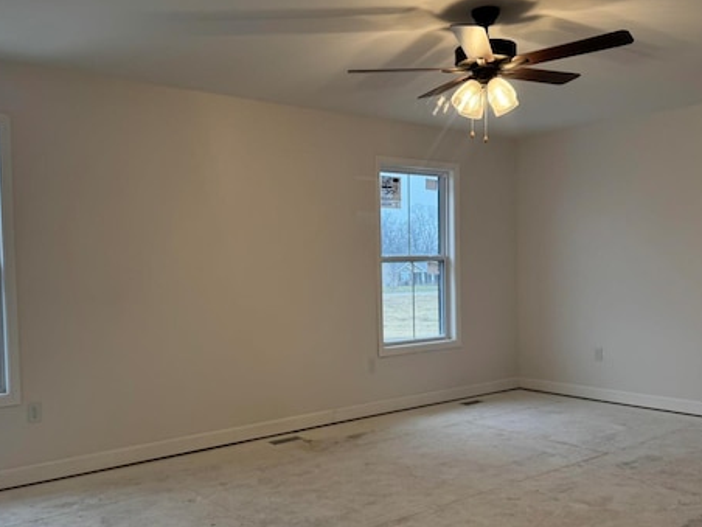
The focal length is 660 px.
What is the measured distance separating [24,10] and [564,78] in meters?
2.67

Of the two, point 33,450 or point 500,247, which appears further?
point 500,247

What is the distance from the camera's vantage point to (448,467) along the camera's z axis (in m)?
4.04

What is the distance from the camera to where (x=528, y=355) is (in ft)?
21.7

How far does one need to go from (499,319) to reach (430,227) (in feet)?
4.02

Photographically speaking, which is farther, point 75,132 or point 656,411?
point 656,411

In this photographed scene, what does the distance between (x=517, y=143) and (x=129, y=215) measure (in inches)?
159

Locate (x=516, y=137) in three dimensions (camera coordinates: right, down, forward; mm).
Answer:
(1618, -1224, 6602)

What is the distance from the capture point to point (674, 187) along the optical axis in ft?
18.2

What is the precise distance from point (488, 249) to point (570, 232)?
2.51 feet

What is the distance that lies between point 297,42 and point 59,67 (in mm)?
1505

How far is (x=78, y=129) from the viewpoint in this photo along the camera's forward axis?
4.10m

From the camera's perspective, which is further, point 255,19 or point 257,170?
point 257,170

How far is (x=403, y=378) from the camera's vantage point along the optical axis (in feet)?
18.8

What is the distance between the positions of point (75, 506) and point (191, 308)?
1.53m

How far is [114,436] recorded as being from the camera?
4151 millimetres

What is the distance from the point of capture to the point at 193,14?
327 centimetres

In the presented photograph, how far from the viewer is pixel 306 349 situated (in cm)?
512

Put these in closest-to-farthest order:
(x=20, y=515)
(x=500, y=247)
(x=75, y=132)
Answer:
(x=20, y=515)
(x=75, y=132)
(x=500, y=247)

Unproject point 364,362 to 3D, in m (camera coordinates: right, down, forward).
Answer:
(0.11, 0.84, 5.47)

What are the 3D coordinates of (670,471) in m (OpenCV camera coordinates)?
(1.90, 1.24, 3.91)

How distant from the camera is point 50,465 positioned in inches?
153

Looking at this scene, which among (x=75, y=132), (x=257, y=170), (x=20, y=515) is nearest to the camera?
(x=20, y=515)
